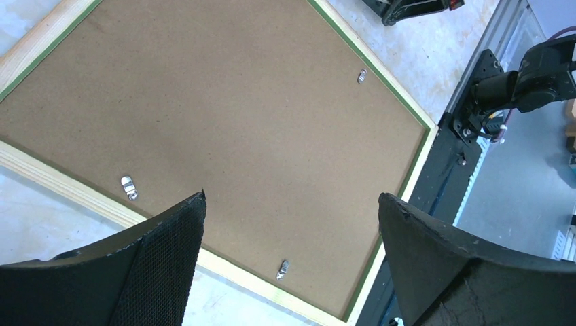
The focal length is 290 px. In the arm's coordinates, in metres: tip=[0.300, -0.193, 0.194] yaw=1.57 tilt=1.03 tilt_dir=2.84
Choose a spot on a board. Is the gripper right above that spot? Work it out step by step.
Board: pixel (176, 95)
Spot straight below the gripper: (218, 194)
Error right in the image: about -0.045 m
Error up in the image: about 0.095 m
Image right, in the arm's axes = (cos(yaw), sin(yaw)) = (cos(1.57), sin(1.57)) = (0.001, 1.000)
Image up, in the arm's axes = (-sin(yaw), cos(yaw)) = (-1.000, 0.001)
Move = error right * image right + error up * image up = -0.045 * (0.001, 1.000) + 0.095 * (-1.000, 0.001) = (-0.095, -0.045) m
Target = tip + move = (0.300, -0.193) + (-0.095, -0.045) = (0.205, -0.238) m
Distance to move = sqrt((-0.095)^2 + (-0.045)^2) = 0.105 m
Lined up (within 0.02 m)? 0.105 >= 0.02, so no
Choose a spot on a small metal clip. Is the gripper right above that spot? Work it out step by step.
Small metal clip: pixel (126, 183)
Spot straight below the gripper: (218, 194)
Error right in the image: about -0.084 m
Error up in the image: about 0.010 m
Image right, in the arm's axes = (cos(yaw), sin(yaw)) = (cos(1.57), sin(1.57)) = (0.001, 1.000)
Image up, in the arm's axes = (-sin(yaw), cos(yaw)) = (-1.000, 0.001)
Move = error right * image right + error up * image up = -0.084 * (0.001, 1.000) + 0.010 * (-1.000, 0.001) = (-0.010, -0.084) m
Target = tip + move = (0.300, -0.193) + (-0.010, -0.084) = (0.290, -0.277) m
Distance to move = sqrt((-0.010)^2 + (-0.084)^2) = 0.085 m
Lined up (within 0.02 m)? 0.085 >= 0.02, so no
